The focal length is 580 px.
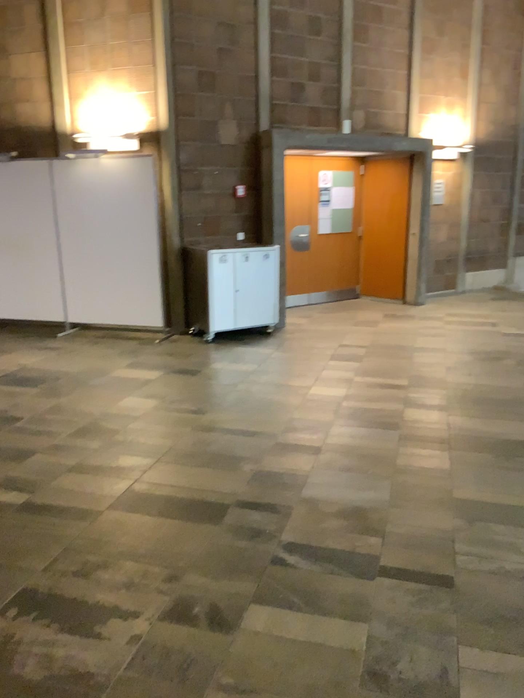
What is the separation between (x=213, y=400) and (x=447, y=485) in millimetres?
1965

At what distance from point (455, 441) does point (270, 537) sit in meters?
1.59

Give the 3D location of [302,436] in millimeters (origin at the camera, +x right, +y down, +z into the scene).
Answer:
(260, 584, 3812)

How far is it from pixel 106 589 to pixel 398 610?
1.14 metres

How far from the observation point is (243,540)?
265 centimetres

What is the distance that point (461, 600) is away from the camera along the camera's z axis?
223 cm

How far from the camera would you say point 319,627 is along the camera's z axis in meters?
2.10

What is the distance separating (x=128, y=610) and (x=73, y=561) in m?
0.43

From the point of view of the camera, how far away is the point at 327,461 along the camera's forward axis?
3.45 m

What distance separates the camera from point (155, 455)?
3.55 meters

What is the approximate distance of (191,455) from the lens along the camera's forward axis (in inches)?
139

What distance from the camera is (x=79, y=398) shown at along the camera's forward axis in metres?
4.59

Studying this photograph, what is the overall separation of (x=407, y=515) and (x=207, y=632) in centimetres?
118

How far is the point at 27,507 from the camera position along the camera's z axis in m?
2.95

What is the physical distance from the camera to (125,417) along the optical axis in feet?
13.7

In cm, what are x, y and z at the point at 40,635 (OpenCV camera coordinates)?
(-80, 103, 209)

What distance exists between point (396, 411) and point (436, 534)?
5.27 feet

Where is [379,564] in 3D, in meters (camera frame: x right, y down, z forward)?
(0.49, 0.92, 2.46)
